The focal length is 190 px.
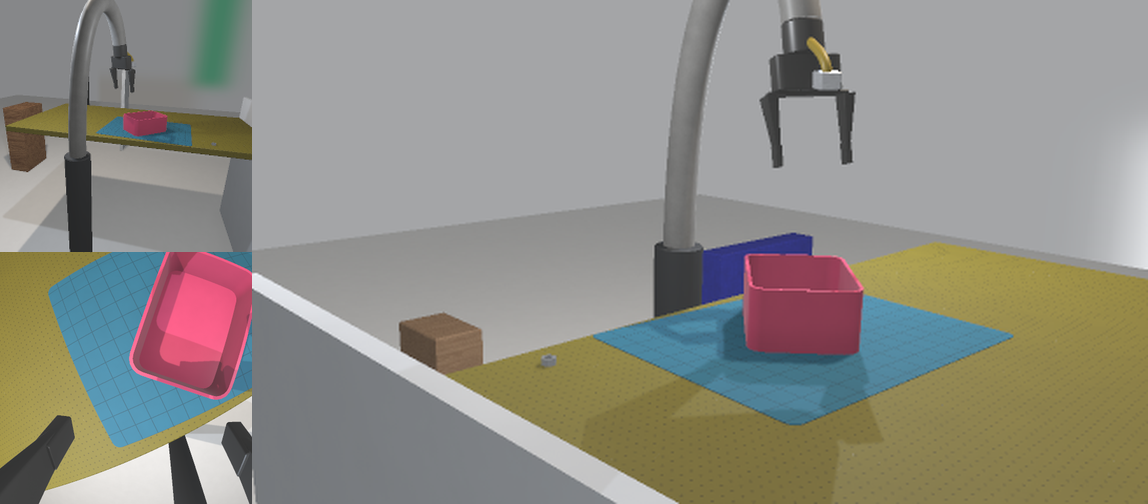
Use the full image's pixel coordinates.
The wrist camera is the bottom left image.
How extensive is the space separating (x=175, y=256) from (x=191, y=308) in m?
0.09

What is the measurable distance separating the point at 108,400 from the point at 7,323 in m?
0.29

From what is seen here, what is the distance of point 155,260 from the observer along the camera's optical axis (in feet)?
0.95

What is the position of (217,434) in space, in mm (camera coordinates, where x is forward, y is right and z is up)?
(1025, 564, -357)

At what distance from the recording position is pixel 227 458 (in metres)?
1.02

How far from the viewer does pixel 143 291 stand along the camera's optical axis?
298 millimetres

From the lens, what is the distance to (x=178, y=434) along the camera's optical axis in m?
0.31

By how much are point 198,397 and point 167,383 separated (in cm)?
10.2

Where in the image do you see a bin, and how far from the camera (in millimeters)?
(195, 322), 283 millimeters

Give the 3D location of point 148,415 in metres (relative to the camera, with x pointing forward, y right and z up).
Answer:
(0.313, 0.037, -0.064)

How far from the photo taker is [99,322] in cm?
31.6

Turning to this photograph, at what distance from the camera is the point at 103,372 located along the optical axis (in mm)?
321

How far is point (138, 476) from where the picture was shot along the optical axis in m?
1.14

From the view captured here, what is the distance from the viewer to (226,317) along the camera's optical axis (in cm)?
27.2
